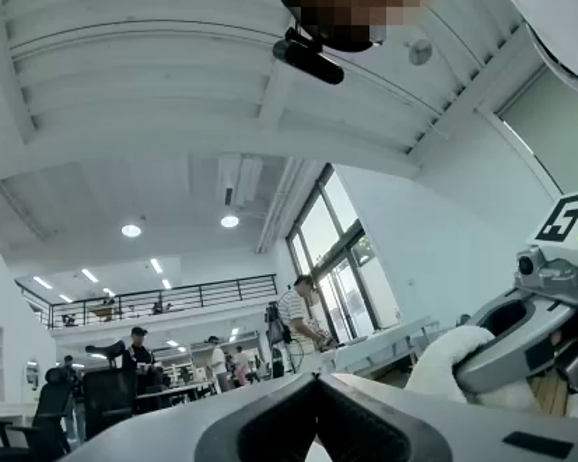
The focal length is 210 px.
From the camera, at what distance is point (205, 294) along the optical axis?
646.6cm

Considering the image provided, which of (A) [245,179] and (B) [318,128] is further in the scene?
(A) [245,179]

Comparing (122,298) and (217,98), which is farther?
(122,298)

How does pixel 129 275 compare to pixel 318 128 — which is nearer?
pixel 318 128

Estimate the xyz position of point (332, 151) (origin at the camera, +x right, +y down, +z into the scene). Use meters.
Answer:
(0.421, -0.809, 2.102)

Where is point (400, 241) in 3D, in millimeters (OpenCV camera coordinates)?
(1686, 115, 2943)

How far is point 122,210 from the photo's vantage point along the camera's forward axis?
5.616 m

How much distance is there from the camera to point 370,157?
227.5cm

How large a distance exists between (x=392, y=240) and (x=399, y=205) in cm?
56.0

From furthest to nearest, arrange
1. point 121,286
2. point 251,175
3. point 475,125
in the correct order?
point 121,286 > point 251,175 > point 475,125

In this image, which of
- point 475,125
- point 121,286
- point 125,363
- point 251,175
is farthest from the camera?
point 121,286

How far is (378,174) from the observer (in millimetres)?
3330

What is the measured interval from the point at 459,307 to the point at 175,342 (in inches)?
310.78

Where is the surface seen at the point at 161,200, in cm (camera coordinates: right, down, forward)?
(-370.3, -97.2, 589.0)

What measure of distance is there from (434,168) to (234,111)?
2417 mm

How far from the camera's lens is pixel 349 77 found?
67.27 inches

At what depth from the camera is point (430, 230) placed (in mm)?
2484

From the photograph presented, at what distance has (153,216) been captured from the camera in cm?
623.1

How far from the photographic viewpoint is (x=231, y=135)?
1.737m

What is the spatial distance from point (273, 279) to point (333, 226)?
326.1cm

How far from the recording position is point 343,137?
2199 millimetres

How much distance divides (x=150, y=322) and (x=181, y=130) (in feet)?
20.557

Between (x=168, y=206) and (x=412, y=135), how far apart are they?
20.881 feet
